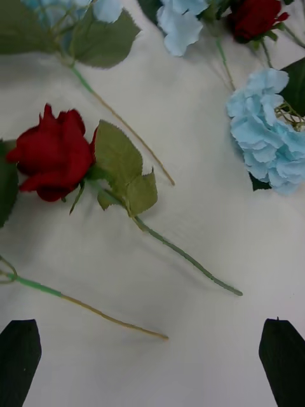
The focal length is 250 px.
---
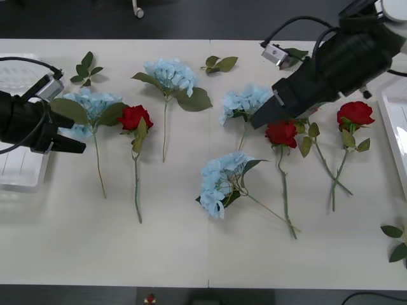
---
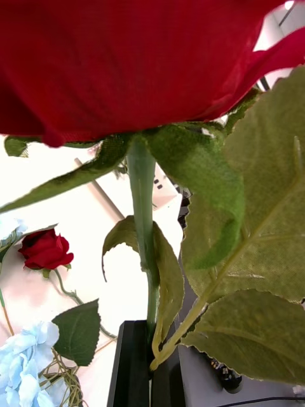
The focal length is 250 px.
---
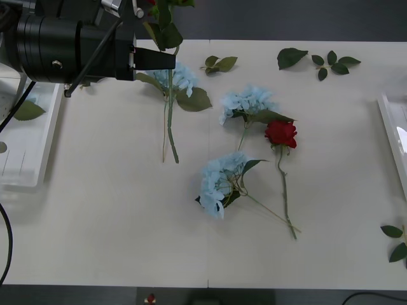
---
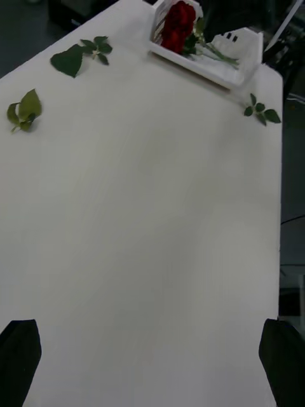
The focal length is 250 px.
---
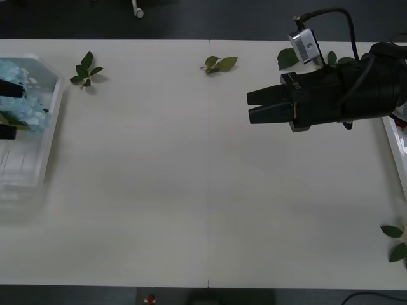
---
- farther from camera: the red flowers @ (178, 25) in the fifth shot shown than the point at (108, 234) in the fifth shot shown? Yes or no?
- Yes
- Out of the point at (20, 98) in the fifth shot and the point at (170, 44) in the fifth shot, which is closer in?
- The point at (20, 98) in the fifth shot
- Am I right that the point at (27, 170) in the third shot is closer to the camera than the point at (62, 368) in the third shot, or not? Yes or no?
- No
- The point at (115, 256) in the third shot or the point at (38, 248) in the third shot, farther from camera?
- The point at (115, 256) in the third shot
